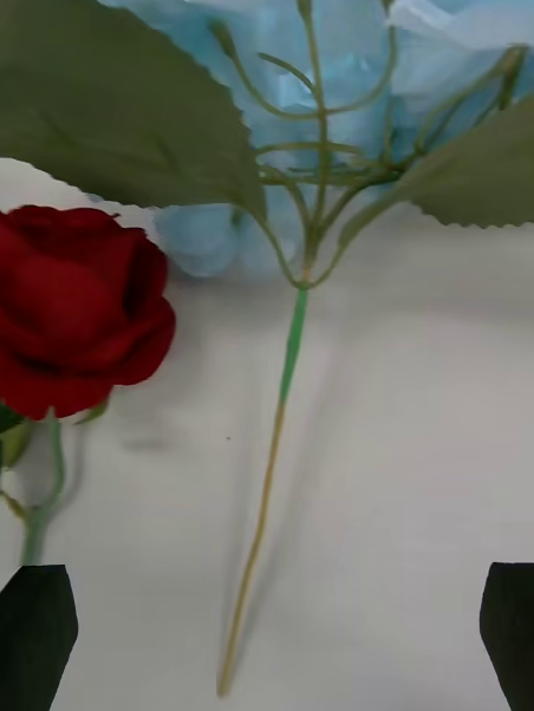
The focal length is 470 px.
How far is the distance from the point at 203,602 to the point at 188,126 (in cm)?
19.0

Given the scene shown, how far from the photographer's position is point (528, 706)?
0.272 ft

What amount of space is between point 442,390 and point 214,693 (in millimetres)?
165

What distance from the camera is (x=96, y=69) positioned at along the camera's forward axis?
10.5cm

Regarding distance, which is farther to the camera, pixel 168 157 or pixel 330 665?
pixel 330 665

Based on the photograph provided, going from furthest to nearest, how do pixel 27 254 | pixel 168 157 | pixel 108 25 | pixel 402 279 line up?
pixel 402 279, pixel 27 254, pixel 168 157, pixel 108 25

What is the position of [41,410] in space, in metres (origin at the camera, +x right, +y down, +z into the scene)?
(-0.079, 0.019, 0.163)

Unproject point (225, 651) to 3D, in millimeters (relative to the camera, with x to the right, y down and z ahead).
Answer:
(-18, 130, 203)

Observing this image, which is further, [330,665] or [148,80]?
[330,665]

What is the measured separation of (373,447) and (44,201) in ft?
0.650

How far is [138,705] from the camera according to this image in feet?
0.694

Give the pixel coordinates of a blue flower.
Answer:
[344,40]

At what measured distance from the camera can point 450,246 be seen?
18.7 centimetres

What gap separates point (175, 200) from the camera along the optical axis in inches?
6.53

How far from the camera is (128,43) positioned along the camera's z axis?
0.326 feet

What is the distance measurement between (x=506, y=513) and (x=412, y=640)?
6.4cm

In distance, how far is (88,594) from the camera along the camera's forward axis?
0.219m

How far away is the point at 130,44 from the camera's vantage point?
0.100 metres
